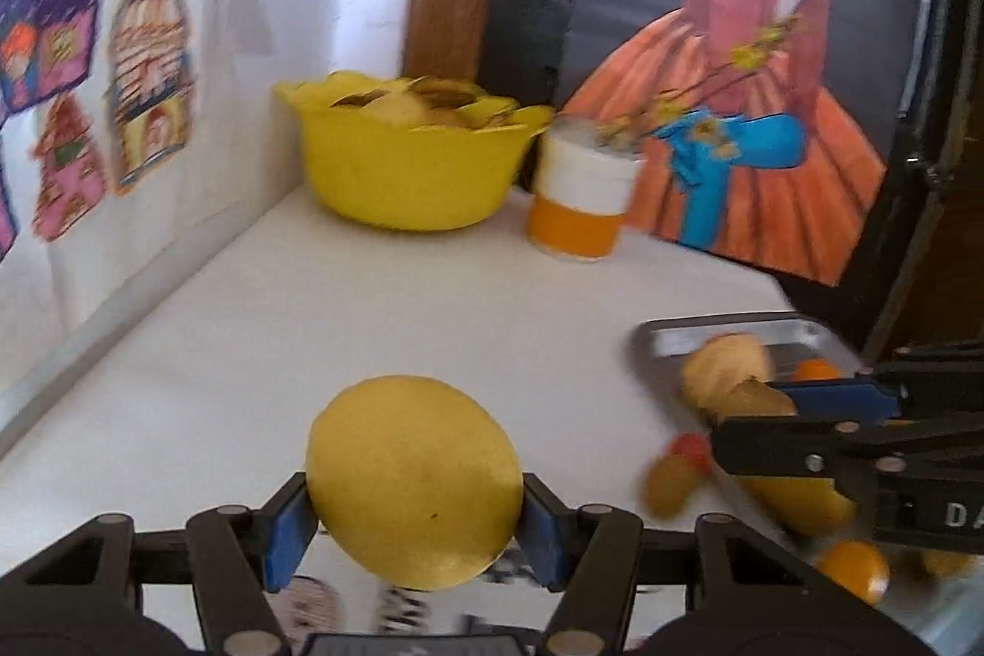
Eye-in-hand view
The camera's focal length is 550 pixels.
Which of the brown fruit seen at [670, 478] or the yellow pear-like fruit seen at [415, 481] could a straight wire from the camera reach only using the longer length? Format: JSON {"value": "the brown fruit"}
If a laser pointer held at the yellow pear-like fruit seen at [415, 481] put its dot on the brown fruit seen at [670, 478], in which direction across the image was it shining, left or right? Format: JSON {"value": "right"}
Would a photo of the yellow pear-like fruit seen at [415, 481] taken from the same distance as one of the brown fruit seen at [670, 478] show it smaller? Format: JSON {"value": "no"}
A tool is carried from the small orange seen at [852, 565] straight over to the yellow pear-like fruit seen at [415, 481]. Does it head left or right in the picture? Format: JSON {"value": "left"}
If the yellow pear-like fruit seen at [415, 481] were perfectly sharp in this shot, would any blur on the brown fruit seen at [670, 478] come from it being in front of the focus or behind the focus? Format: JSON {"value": "behind the focus"}
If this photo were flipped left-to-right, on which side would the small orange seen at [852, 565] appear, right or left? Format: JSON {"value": "left"}
